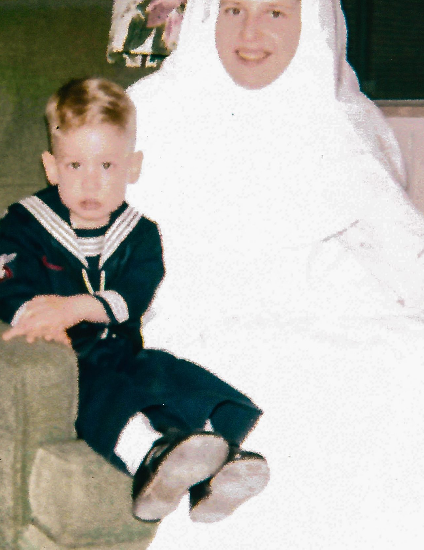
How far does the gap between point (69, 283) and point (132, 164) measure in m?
0.26

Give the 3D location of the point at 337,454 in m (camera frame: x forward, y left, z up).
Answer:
(1.32, -0.21, -0.30)

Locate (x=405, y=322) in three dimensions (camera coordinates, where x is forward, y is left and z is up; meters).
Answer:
(1.40, -0.34, -0.08)

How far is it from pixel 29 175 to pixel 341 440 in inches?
37.0

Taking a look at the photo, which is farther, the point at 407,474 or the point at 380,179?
the point at 380,179

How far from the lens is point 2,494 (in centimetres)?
134

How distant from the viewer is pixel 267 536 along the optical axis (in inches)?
51.8

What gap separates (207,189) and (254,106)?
19cm

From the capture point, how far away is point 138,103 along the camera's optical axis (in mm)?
1657

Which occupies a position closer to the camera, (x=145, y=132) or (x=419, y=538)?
(x=419, y=538)

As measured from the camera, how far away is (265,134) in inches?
62.6

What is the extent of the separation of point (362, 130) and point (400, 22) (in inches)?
233

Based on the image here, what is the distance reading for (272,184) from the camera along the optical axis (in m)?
1.57

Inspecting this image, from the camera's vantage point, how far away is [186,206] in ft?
5.28

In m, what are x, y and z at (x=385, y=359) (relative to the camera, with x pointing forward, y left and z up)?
(1.32, -0.29, -0.14)

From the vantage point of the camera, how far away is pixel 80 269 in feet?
4.78

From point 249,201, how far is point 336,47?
1.19ft

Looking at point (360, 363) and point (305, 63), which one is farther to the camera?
point (305, 63)

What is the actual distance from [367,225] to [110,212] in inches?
19.6

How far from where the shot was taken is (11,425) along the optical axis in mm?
1280

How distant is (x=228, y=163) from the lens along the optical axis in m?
1.59
